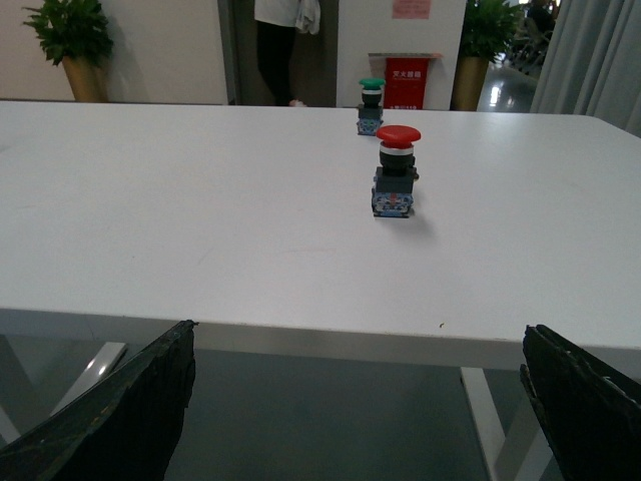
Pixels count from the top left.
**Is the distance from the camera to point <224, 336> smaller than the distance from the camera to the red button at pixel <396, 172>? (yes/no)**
Yes.

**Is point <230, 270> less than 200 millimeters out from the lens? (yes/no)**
No.

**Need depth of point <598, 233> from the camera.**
347 millimeters.

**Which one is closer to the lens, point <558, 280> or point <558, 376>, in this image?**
Point <558, 376>.

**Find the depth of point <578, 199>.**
408 millimeters.

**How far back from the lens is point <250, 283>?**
282 millimeters.

